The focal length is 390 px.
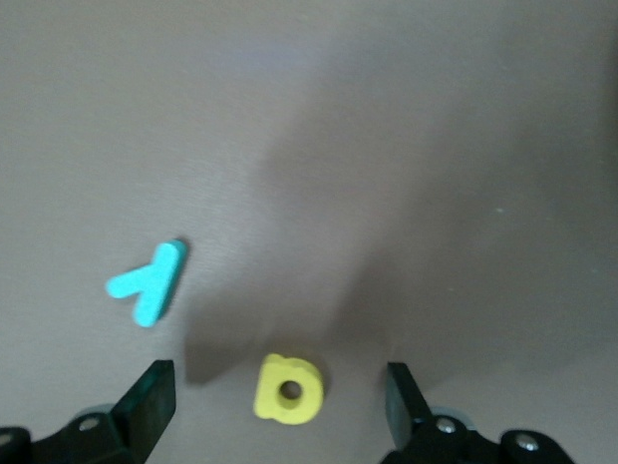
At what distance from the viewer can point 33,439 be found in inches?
6.66

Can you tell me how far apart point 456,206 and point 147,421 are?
0.130 meters

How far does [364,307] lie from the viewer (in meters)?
0.149

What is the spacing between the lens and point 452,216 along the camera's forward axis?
14.3cm

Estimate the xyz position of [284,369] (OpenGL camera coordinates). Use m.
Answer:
(-0.010, -0.054, -0.150)

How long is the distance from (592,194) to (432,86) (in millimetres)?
69

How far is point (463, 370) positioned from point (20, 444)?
0.470 feet

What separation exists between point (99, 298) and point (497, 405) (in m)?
0.166

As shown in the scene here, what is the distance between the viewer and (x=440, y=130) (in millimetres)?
140

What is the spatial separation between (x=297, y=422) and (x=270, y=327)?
39 mm

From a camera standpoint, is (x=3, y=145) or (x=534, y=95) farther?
(x=3, y=145)

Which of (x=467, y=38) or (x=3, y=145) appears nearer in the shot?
(x=467, y=38)

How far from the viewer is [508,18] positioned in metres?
0.134

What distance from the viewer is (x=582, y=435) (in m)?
0.147

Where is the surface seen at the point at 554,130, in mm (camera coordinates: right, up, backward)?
(87, 36, -136)

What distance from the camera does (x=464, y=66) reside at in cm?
13.7

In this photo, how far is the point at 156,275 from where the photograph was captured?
0.489 ft

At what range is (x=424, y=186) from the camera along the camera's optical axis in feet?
0.467

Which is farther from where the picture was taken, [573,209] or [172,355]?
[172,355]

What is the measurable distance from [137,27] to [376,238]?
0.122m

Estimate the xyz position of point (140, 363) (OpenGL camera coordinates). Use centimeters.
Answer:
(-7.1, -5.5, -16.1)
